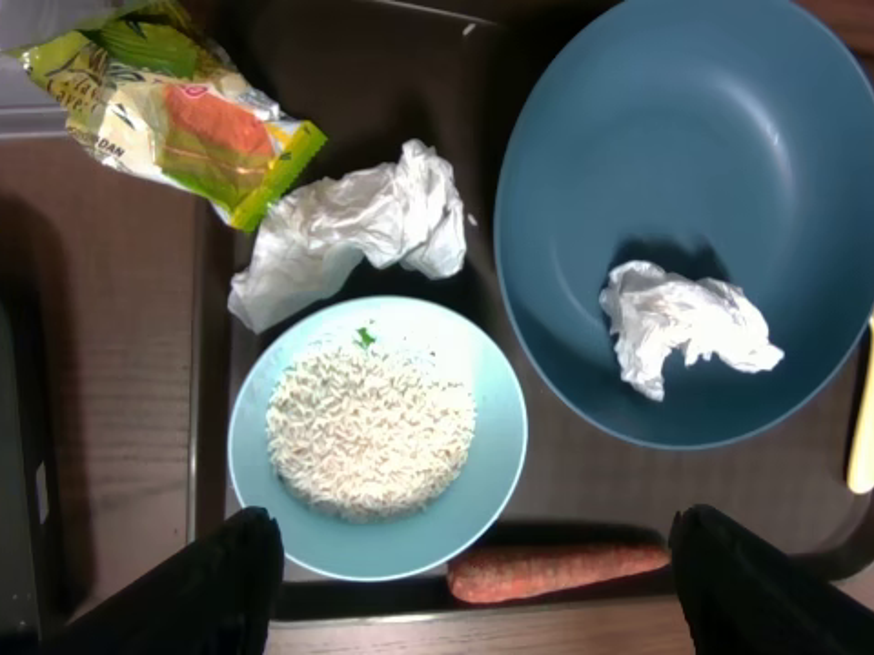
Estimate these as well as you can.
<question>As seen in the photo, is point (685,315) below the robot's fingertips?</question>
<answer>No.</answer>
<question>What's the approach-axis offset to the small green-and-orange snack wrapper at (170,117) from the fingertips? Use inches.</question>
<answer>5.7 in more.</answer>
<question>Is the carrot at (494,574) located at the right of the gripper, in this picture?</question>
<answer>yes</answer>
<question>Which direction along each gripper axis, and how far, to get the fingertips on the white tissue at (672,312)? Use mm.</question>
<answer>Move the gripper 94 mm right, 42 mm down and 181 mm forward.</answer>
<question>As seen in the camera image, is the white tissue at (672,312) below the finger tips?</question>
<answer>No.</answer>
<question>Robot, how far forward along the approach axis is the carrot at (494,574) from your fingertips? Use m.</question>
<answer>The carrot at (494,574): 0.134 m.</answer>
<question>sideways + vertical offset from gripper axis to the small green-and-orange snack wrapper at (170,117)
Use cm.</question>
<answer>Move 10.4 cm left and 4.9 cm up.</answer>
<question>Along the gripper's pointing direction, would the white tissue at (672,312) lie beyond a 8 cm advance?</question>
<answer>yes</answer>
